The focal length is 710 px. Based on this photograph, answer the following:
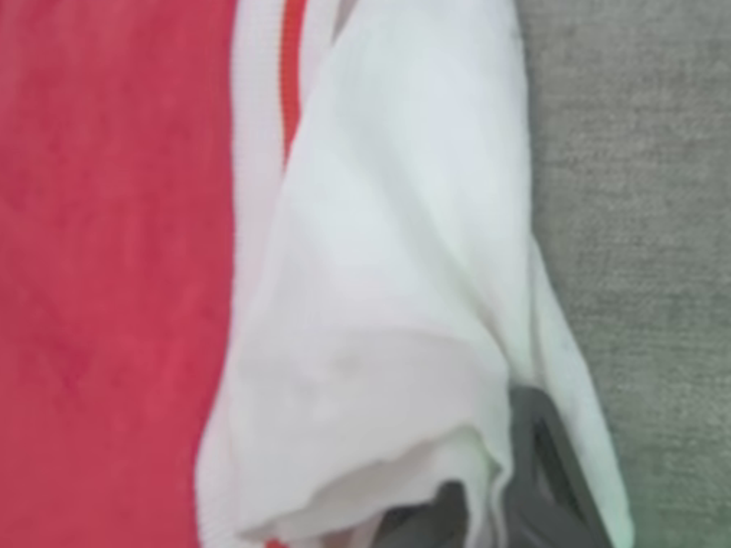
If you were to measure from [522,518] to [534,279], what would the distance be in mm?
39

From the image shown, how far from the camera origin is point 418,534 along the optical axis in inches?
2.87

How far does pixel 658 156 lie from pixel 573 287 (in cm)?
2.5

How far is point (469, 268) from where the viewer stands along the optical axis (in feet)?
0.326

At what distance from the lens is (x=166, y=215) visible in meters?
0.129

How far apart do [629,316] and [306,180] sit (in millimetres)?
52

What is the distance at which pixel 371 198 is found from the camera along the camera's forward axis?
0.334ft

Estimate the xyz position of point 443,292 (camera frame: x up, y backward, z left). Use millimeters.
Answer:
(-3, -97, -11)

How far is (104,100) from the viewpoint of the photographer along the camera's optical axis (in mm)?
141

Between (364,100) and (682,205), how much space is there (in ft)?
0.166

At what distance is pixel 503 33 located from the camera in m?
0.110

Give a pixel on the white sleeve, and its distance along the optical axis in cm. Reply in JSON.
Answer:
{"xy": [404, 245], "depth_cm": 9.9}

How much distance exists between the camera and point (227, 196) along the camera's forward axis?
0.124m

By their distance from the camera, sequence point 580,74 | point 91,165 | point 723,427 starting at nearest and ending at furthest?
point 723,427
point 580,74
point 91,165

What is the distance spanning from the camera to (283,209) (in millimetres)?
105

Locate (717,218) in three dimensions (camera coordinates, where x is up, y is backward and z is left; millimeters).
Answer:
(8, -101, -52)

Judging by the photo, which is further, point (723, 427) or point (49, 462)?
point (49, 462)

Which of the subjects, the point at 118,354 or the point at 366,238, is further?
the point at 118,354
